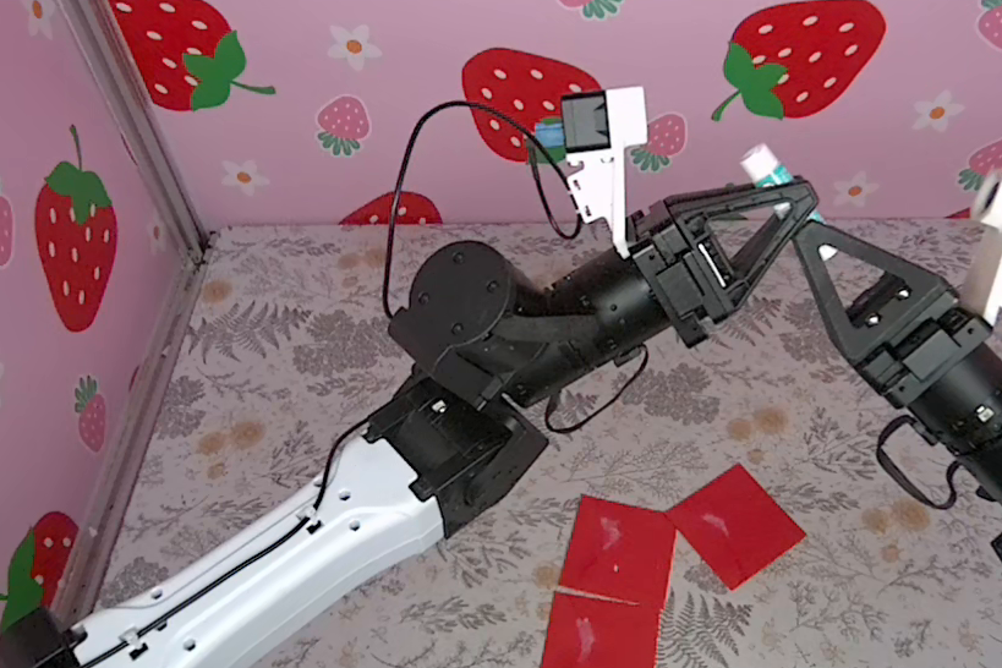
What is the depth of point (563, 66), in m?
1.080
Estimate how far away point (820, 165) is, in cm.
119.0
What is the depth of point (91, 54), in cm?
100.9
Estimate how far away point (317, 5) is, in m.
1.013
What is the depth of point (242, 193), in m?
1.218
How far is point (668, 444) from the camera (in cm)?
103.0
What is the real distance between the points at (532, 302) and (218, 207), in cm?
91.9
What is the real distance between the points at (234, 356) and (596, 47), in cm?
58.3
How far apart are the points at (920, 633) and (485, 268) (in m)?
0.682
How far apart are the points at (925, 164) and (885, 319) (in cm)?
77.9
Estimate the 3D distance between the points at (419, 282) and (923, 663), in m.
0.689
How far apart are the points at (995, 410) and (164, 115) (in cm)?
101.5
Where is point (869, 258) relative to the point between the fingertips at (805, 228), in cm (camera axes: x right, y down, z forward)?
3.1, 1.9, -1.7
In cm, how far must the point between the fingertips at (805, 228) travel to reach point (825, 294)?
4.1
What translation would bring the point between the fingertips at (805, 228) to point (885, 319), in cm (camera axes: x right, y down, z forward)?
3.9, 5.2, -1.6
